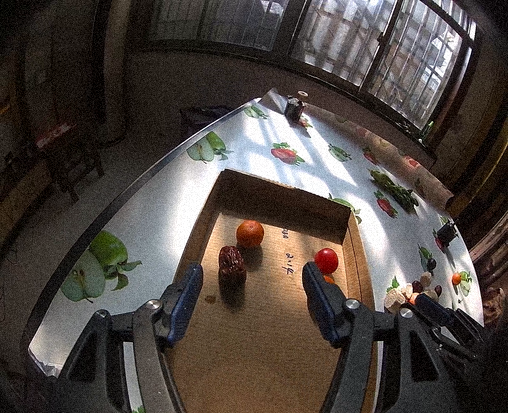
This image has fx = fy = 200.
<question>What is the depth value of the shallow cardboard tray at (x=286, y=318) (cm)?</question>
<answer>about 17.8cm</answer>
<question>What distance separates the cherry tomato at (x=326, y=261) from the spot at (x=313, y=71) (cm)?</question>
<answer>about 132.7cm</answer>
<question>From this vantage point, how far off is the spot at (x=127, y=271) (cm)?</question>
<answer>about 16.5cm</answer>
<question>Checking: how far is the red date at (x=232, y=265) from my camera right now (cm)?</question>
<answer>about 17.6cm</answer>
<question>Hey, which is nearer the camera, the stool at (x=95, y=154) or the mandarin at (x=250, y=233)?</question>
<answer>the mandarin</answer>
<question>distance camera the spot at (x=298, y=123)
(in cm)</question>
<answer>about 54.9cm</answer>
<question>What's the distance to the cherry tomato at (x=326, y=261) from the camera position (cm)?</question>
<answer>about 20.8cm</answer>
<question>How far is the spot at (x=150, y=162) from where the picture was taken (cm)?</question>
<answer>about 134.2cm</answer>
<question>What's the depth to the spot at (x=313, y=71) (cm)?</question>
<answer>about 100.9cm</answer>
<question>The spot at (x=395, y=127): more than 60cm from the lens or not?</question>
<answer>yes</answer>
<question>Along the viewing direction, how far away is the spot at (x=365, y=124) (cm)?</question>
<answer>about 102.1cm</answer>
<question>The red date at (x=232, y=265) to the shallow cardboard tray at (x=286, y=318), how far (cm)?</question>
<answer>about 7.9cm</answer>
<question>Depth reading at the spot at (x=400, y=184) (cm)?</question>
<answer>about 49.7cm</answer>
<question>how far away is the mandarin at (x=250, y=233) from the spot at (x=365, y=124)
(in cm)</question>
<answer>about 124.8cm</answer>
